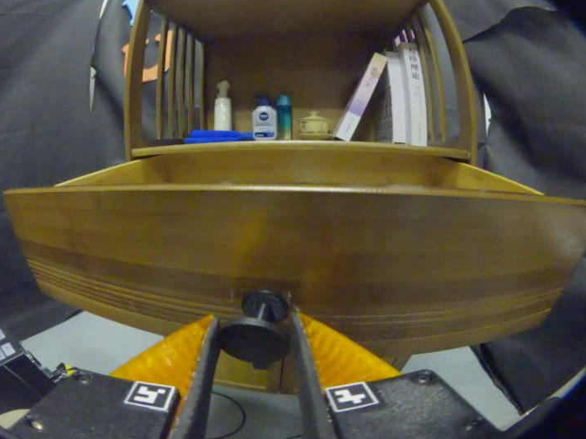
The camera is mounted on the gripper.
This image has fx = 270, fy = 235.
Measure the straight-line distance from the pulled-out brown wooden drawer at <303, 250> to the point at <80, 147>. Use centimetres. ~120.0 cm
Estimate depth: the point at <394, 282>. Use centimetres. ~14.5 cm
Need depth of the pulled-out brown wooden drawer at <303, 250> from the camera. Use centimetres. ~14.0 cm
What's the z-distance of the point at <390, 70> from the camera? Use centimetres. ~45.0 cm
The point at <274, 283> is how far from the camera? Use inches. ~5.9 in
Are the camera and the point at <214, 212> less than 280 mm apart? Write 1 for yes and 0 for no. 1
